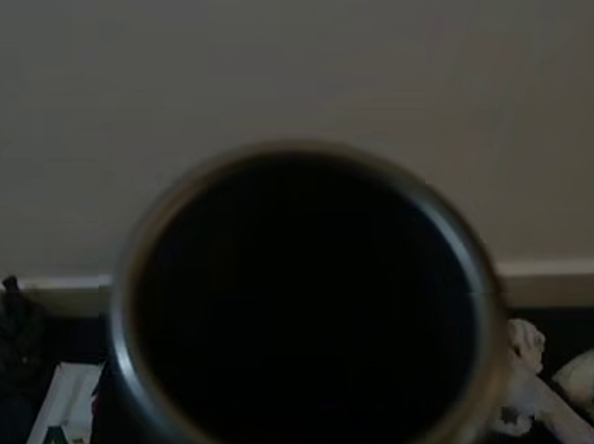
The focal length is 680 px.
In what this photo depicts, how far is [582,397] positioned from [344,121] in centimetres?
41.2

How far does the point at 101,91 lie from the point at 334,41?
0.23 metres

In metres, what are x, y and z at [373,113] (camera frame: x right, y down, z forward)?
(0.074, -0.108, 0.675)

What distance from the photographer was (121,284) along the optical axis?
0.07 meters

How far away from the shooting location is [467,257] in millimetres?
78

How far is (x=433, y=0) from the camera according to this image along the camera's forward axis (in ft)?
1.91

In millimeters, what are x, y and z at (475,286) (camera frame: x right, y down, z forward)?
(19, 7, 76)

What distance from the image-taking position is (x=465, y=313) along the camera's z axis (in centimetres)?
7.8

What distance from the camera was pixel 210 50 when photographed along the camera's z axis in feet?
2.02

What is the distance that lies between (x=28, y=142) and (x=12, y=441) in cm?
38.7

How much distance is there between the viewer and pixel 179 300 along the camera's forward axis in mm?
84

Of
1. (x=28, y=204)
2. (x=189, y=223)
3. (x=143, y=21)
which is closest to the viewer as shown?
(x=189, y=223)

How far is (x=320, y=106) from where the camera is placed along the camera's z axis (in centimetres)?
66.9

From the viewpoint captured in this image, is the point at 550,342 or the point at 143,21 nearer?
the point at 143,21

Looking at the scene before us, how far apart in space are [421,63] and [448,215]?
1.893 feet

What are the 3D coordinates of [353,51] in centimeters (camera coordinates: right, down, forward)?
(5.1, -15.6, 62.0)

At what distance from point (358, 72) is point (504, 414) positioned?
40.1cm

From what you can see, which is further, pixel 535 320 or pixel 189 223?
pixel 535 320

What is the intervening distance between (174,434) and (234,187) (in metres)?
0.03

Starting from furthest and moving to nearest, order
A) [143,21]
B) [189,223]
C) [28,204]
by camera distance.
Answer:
[28,204] > [143,21] > [189,223]

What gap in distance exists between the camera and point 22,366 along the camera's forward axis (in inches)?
34.20

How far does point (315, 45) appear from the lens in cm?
61.4

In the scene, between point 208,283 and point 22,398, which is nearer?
point 208,283
